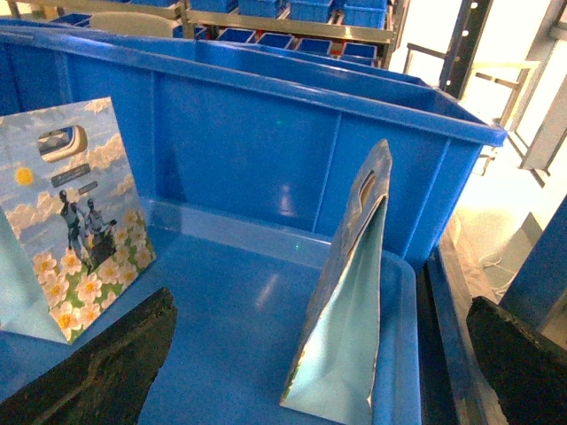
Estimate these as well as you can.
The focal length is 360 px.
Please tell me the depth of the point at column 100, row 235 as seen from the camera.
28.3 cm.
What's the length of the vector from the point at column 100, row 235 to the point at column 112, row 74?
17.9 cm.
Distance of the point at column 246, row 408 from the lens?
22.9 cm.
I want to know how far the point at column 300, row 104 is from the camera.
32.7 cm.
